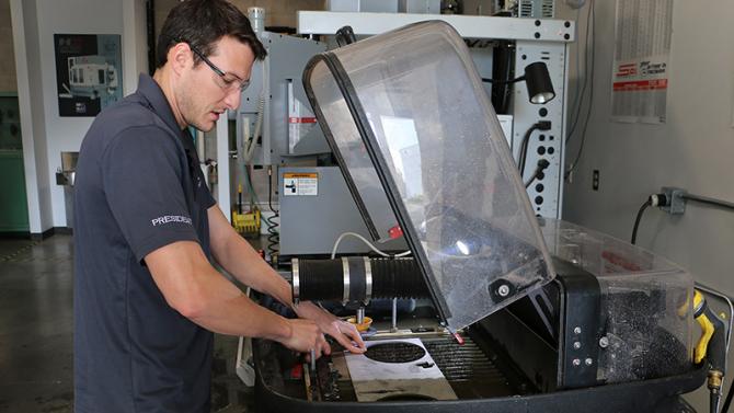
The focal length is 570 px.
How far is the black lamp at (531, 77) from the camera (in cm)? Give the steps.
Edges: (482, 81), (544, 62)
Physical span ≈ 22.3 cm
Span in pixels = √((544 - 482)² + (81 - 62)²) = 65 px
Depth = focal length × physical span / span in pixels = 570 × 22.3 / 65 = 195.6 cm
